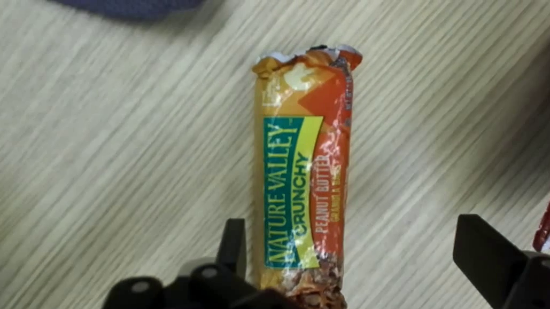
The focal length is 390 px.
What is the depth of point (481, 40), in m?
0.191
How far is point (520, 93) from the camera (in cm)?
19.8
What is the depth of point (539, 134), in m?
0.203
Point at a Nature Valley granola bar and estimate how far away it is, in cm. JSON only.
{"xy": [300, 159], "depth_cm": 16.3}
